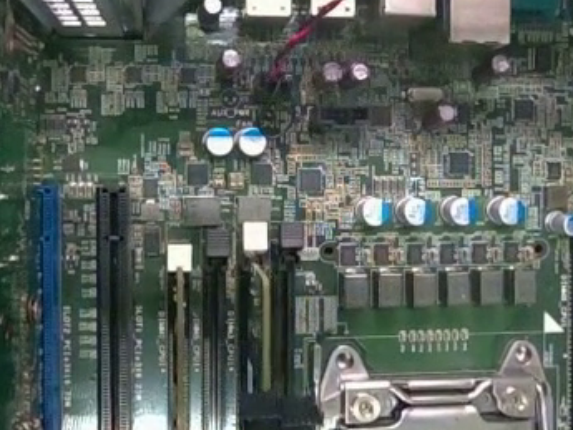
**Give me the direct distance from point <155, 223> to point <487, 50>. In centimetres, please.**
Approx. 10.7 centimetres.

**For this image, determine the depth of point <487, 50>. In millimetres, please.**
Approx. 188 millimetres.

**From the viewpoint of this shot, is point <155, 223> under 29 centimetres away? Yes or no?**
Yes.

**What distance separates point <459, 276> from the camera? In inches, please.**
Approx. 7.9 inches.

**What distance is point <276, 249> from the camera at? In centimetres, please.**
Approx. 19.1 centimetres.

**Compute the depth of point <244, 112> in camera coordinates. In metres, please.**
Approx. 0.193 metres.

